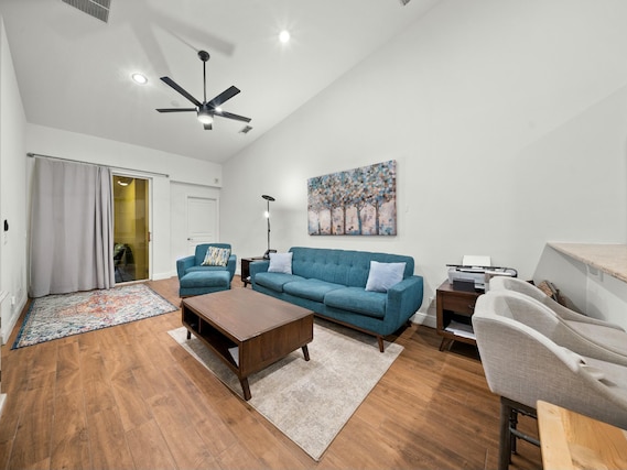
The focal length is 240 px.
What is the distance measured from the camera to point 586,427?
0.53 meters

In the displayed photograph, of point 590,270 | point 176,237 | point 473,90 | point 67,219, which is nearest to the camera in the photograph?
point 590,270

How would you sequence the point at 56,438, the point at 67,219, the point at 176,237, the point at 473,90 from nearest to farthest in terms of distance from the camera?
the point at 56,438, the point at 473,90, the point at 67,219, the point at 176,237

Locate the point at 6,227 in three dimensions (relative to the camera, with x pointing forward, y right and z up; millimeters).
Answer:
(2592, -3055, 77)

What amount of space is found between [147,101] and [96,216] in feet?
7.33

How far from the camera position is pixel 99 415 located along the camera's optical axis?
1555mm

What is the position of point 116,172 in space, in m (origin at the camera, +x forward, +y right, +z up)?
(4.79, -3.70, 1.19)

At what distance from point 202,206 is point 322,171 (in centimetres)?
367

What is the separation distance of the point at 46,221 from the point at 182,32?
3681mm

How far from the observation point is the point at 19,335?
267 cm

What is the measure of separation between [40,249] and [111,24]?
138 inches

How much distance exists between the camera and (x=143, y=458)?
4.13ft

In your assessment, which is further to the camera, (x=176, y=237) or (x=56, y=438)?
(x=176, y=237)

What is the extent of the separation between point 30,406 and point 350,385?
2078 mm

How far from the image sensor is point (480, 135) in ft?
7.64

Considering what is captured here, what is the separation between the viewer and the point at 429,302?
2694 mm

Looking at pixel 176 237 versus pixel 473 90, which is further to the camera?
pixel 176 237

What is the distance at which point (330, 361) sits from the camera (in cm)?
205

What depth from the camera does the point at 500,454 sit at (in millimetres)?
948

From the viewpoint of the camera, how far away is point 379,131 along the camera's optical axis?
3071 mm

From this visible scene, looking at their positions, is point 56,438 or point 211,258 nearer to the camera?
point 56,438

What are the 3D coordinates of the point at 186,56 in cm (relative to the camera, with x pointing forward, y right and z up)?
(301, -151, 216)

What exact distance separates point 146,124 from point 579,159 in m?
5.80
